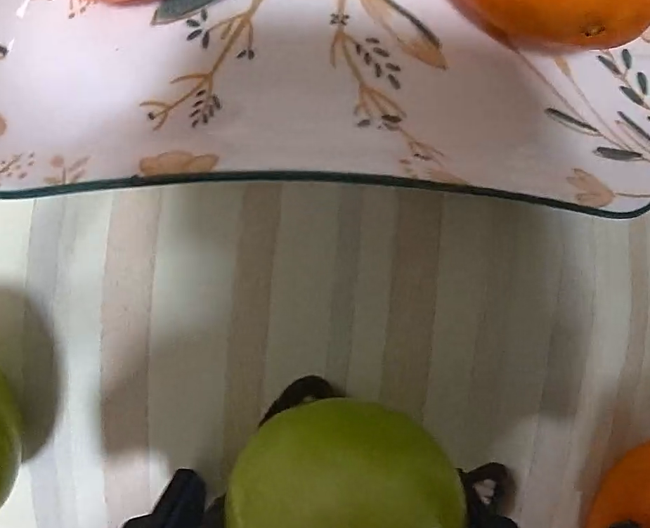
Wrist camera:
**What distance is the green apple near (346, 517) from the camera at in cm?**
6.5

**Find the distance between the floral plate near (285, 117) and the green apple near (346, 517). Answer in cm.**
9.6

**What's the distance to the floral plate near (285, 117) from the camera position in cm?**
11.1

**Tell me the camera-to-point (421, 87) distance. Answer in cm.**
11.9

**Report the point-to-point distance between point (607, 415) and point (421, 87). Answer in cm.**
13.0

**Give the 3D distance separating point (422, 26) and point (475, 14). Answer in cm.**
2.1

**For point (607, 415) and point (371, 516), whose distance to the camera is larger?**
point (607, 415)

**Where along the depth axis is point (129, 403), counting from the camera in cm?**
10.9

